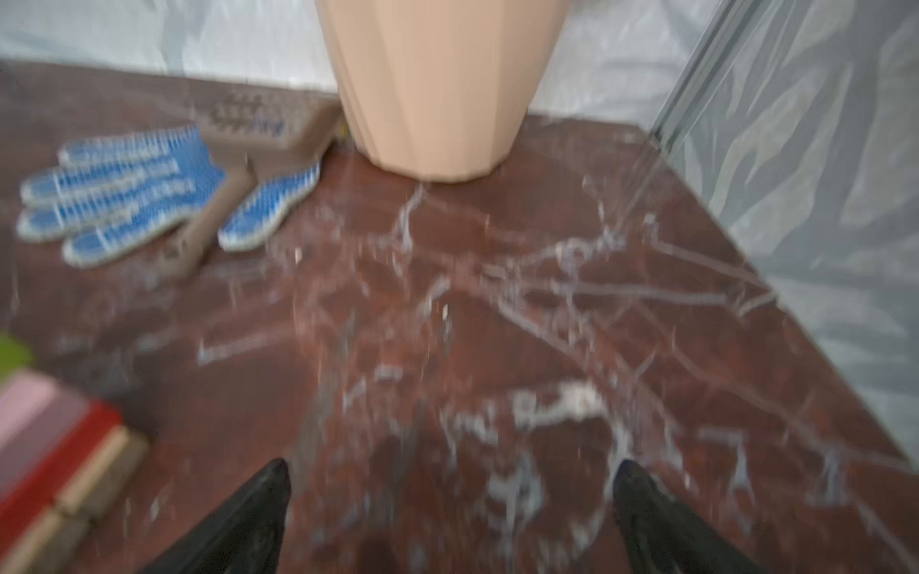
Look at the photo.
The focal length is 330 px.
The fingertips would draw even with the glove after a forward move of 6.9 inches.
Centering the claw on the glove means moving it 8.6 inches to the left and 1.9 inches up.
